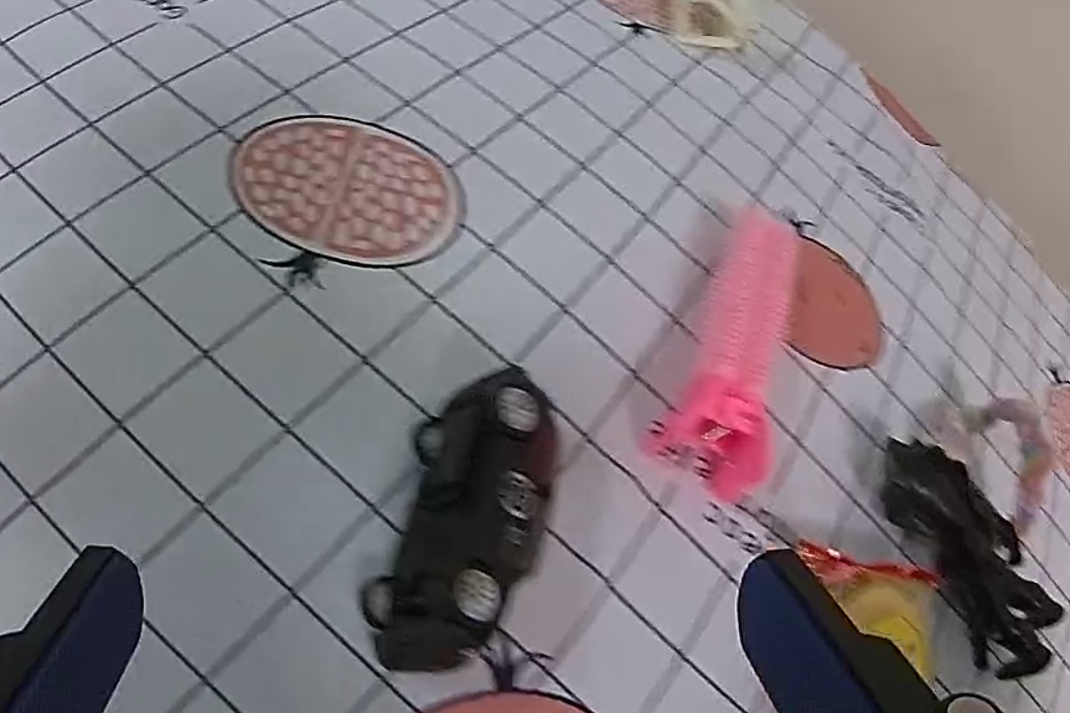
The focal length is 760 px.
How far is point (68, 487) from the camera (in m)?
0.164
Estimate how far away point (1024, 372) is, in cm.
29.7
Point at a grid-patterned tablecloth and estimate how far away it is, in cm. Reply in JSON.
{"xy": [41, 284], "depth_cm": 18.7}
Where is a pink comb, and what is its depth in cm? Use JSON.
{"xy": [737, 360], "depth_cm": 20.8}
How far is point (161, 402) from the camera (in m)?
0.181
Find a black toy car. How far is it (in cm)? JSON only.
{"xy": [474, 521], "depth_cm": 15.6}
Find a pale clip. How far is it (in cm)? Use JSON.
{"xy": [706, 13], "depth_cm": 32.3}
